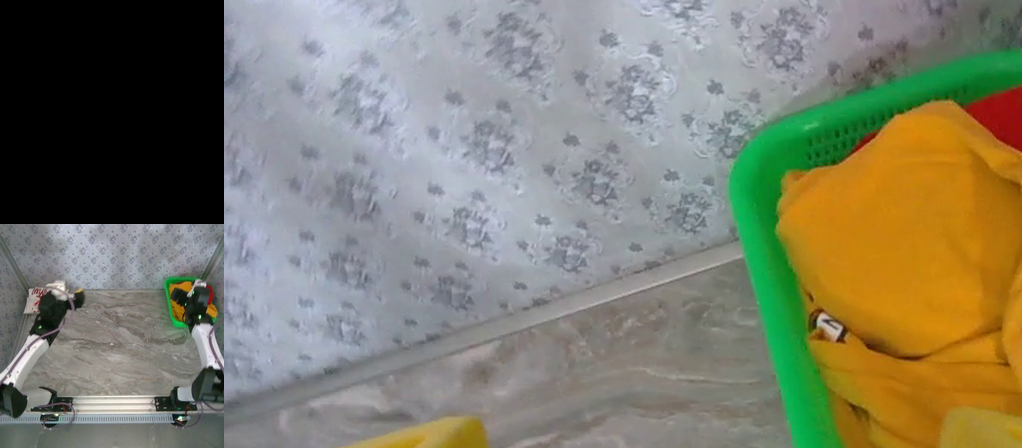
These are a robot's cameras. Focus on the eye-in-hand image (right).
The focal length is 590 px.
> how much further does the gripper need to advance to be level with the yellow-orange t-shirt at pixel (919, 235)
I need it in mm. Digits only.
224
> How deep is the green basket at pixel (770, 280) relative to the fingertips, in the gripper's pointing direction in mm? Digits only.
240
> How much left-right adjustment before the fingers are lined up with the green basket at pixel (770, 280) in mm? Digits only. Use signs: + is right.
38
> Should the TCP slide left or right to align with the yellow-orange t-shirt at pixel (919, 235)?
right
